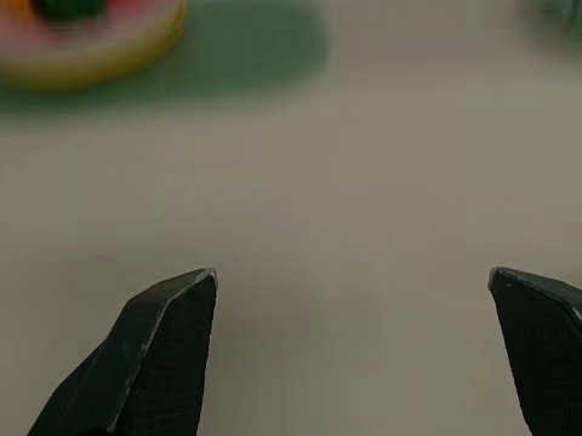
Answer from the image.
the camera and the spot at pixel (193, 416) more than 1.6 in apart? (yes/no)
Yes.

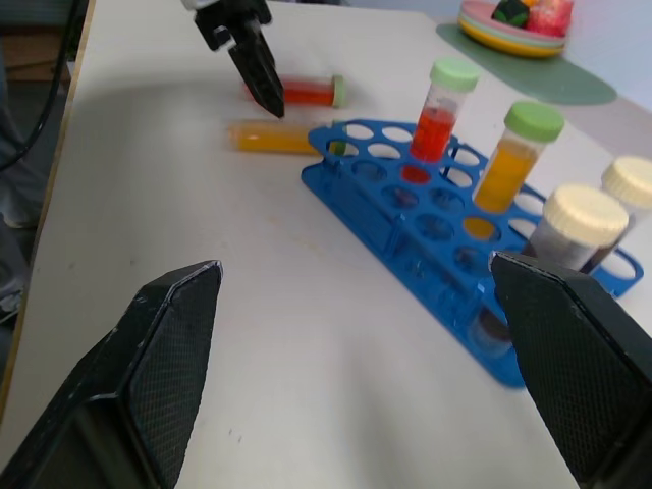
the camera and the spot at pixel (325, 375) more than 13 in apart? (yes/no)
No.

